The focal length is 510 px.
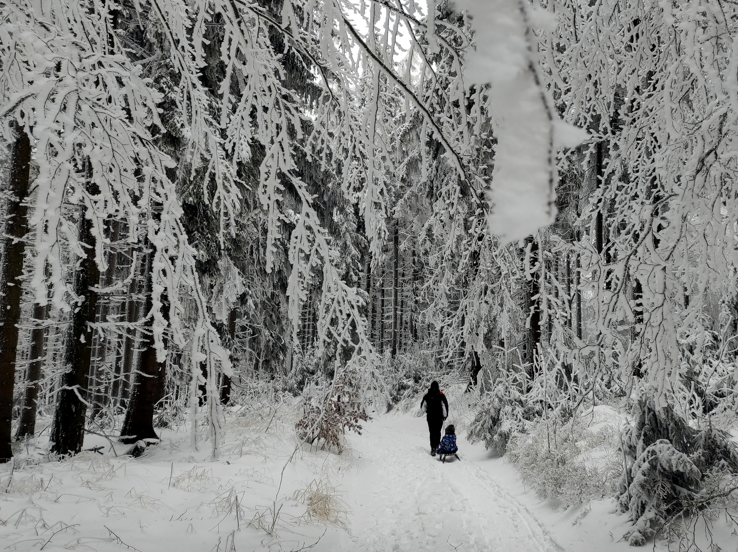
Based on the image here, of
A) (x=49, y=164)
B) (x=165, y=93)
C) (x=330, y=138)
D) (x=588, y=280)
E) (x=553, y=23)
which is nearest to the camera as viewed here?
(x=553, y=23)

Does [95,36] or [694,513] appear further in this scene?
[694,513]

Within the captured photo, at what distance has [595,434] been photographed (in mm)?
7290

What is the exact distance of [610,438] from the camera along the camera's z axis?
22.8 ft

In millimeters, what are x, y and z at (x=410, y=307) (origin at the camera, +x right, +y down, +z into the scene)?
(2754, 1962, 32400)

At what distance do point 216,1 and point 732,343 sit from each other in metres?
4.75

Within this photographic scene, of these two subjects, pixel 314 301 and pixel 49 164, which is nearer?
pixel 49 164

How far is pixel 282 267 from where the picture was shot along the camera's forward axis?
29.9ft

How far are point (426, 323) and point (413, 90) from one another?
14.4m

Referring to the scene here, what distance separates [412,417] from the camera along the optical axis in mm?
17950

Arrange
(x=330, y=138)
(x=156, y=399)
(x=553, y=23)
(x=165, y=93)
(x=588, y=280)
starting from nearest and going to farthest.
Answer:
(x=553, y=23), (x=588, y=280), (x=330, y=138), (x=165, y=93), (x=156, y=399)

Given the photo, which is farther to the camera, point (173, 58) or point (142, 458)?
point (142, 458)

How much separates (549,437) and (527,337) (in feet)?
12.4

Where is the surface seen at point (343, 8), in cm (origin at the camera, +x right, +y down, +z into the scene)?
(-10, -112, 208)

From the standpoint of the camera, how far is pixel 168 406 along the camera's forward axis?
1064 centimetres

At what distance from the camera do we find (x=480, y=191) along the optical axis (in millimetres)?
2136

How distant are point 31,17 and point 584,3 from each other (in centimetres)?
254

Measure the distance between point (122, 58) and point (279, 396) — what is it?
14.8 meters

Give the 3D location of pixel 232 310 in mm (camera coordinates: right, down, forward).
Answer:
(-3686, 918, 14485)

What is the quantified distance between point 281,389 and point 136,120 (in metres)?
15.7

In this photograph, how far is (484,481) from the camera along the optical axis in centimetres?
785

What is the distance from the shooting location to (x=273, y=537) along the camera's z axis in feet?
15.3

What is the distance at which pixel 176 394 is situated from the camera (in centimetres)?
1179
